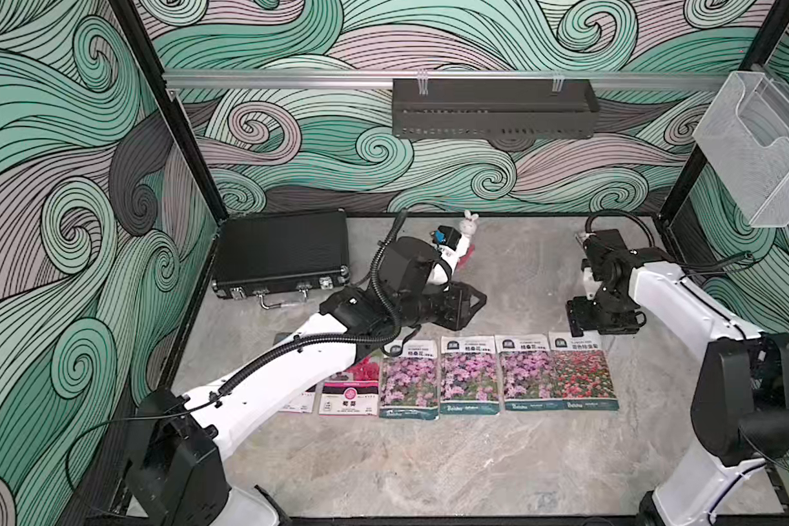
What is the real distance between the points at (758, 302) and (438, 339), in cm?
65.6
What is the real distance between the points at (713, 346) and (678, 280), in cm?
12.9
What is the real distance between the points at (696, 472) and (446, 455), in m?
0.41
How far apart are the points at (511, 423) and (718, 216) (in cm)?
67.7
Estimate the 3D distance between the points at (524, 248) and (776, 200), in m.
0.52
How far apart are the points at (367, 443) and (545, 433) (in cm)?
32.9
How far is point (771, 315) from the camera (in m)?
0.92
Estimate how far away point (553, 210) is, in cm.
126.5
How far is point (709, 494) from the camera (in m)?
0.56
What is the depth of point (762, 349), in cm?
50.6
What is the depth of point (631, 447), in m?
0.86
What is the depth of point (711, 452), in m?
0.51
